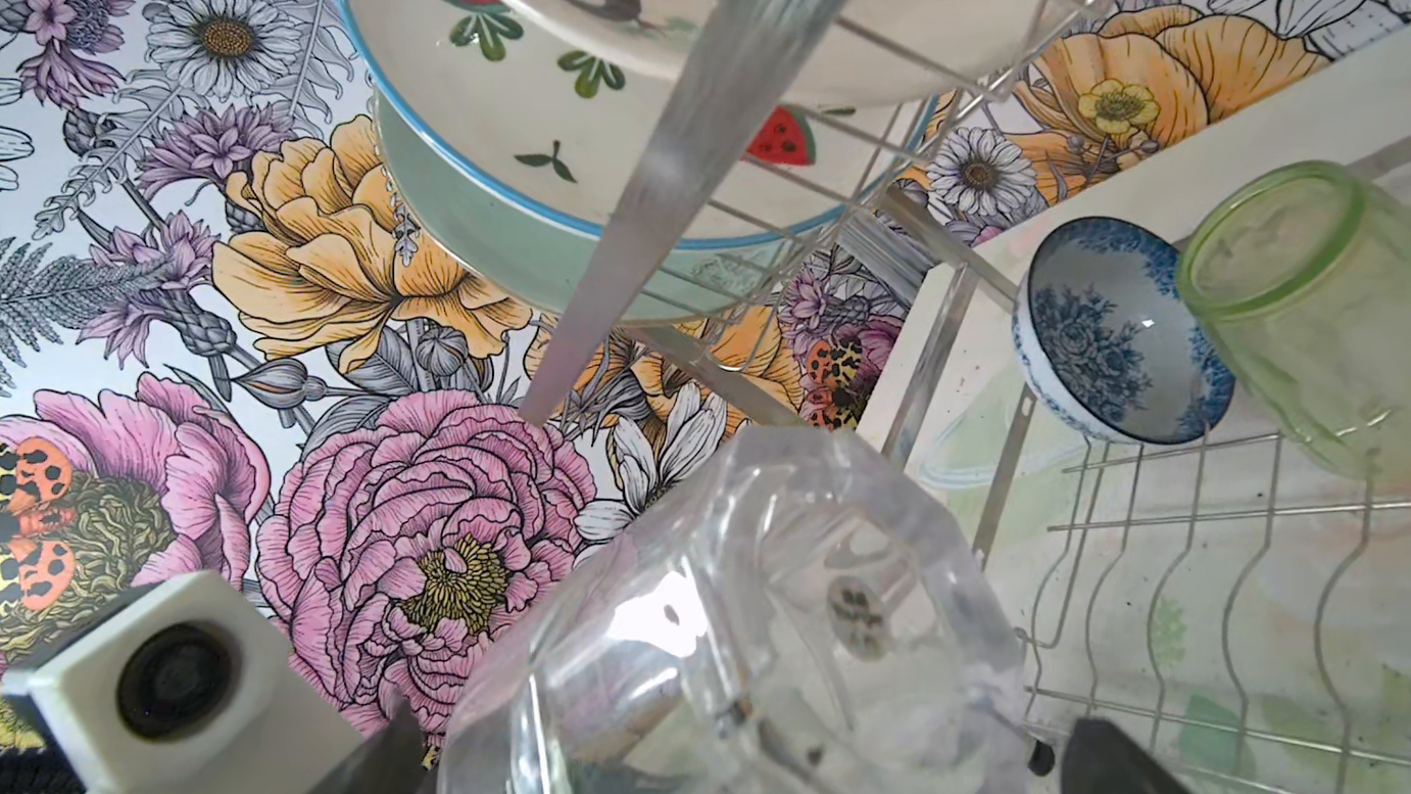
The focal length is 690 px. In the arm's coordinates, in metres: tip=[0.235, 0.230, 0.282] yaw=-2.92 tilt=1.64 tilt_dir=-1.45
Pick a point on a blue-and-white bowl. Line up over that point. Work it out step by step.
Blue-and-white bowl: pixel (1112, 345)
Going straight down, the gripper lands at: (734, 761)
Gap right in the image ≈ 0.095 m
Gap up in the image ≈ 0.300 m
Image right, in the arm's axes = (cos(yaw), sin(yaw)) = (cos(-2.92), sin(-2.92)) = (-0.976, -0.220)
Image up, in the arm's axes = (-sin(yaw), cos(yaw)) = (0.220, -0.976)
Move = gap right × image right + gap up × image up = 0.095 × (-0.976, -0.220) + 0.300 × (0.220, -0.976) = (-0.027, -0.314) m
Goal = tip + move = (0.235, 0.230) + (-0.027, -0.314) = (0.208, -0.084) m
Distance to move = √((-0.027)² + (-0.314)²) = 0.315 m
Lined up already (within 0.02 m)? 0.315 ≥ 0.02, so no
